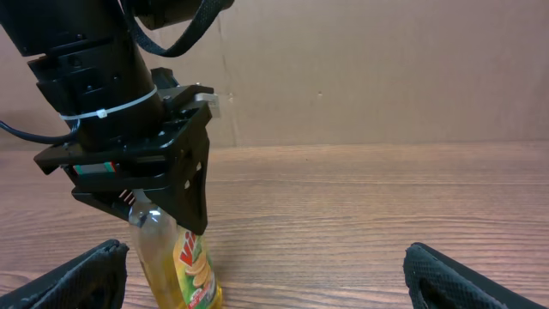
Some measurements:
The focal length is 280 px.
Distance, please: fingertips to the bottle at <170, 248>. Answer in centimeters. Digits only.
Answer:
14.1
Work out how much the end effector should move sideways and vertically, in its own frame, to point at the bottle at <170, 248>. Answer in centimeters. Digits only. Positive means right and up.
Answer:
(-7.7, -8.0)
